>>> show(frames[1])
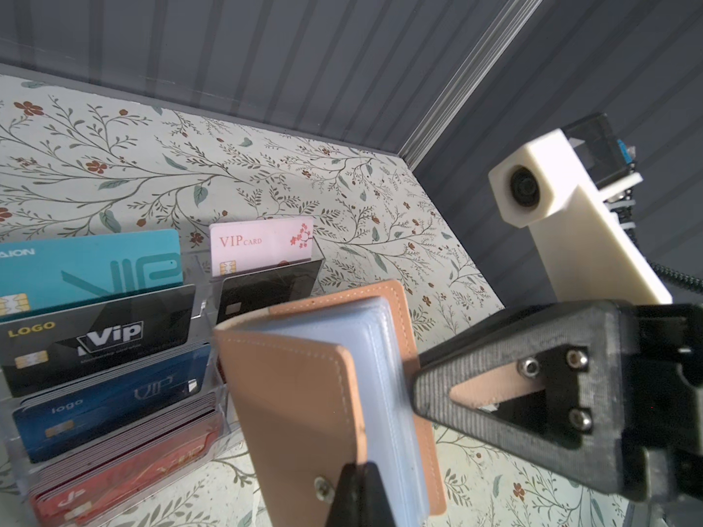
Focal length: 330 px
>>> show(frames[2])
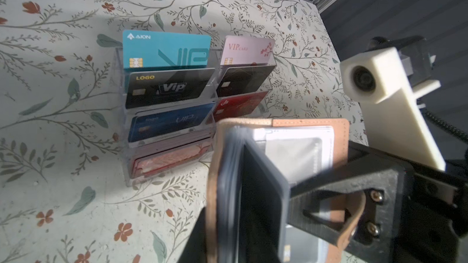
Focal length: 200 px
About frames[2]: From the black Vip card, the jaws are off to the right as seen in the photo.
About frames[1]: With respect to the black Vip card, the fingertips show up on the right side of the frame.
